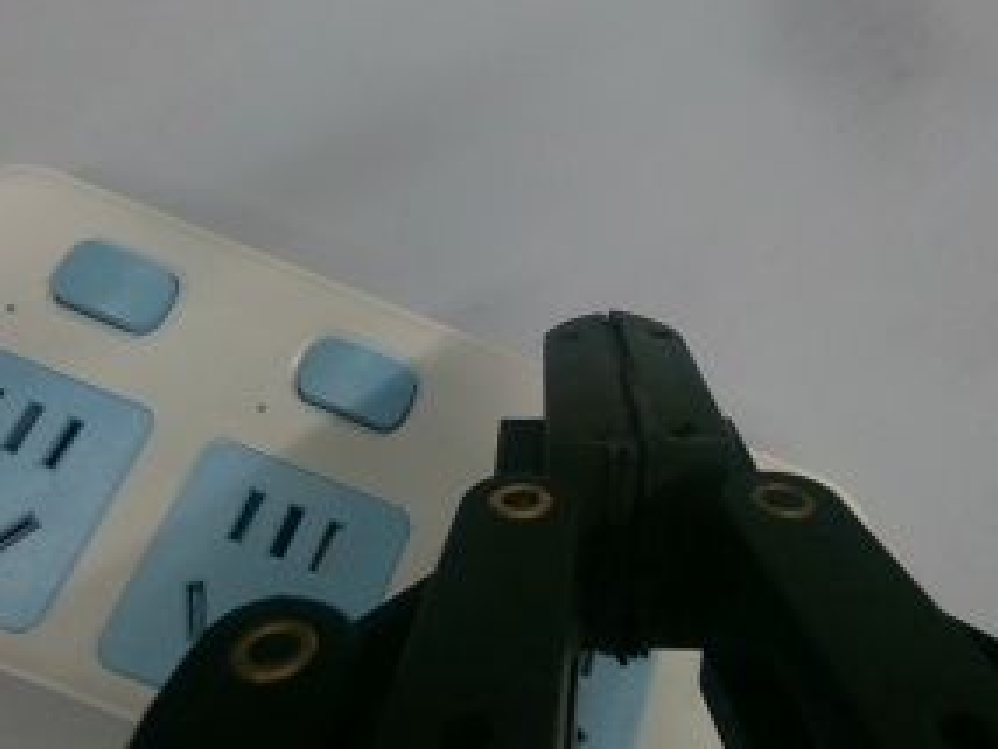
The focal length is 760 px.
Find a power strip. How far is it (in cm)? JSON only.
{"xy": [194, 488], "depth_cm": 11.3}
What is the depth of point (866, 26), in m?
0.215
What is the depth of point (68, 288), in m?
0.119
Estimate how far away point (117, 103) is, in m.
0.166
